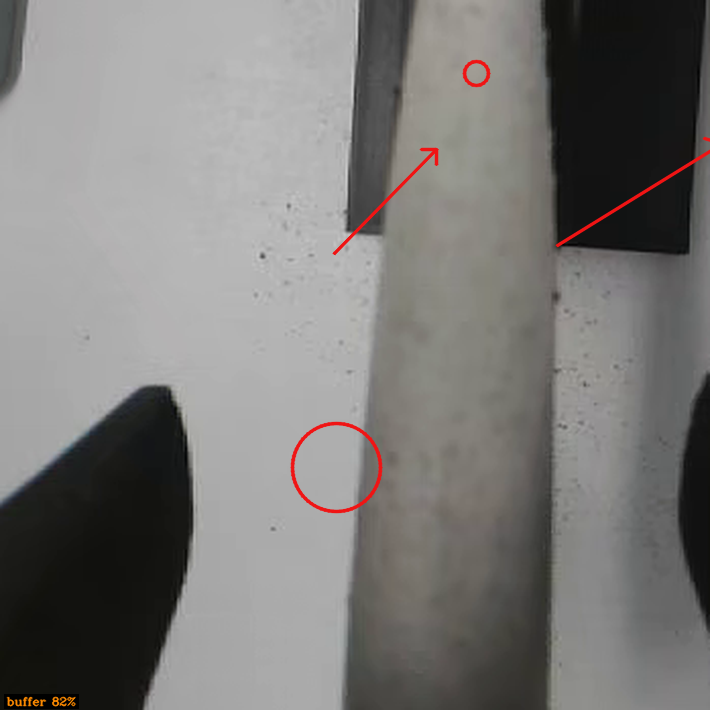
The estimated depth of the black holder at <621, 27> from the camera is 22.3 centimetres.
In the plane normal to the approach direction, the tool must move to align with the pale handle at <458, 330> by 0.1 centimetres right and 3.2 centimetres up.
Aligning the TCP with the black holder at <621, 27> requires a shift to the right.
